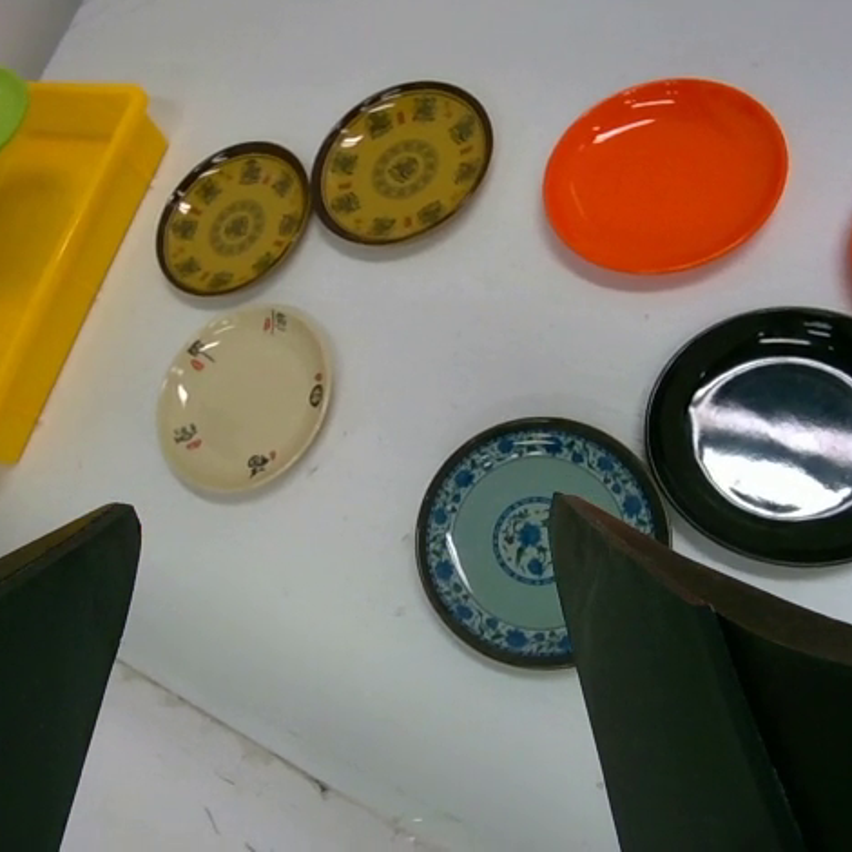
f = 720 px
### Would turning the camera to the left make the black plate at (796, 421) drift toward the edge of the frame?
yes

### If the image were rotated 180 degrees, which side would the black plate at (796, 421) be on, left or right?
left

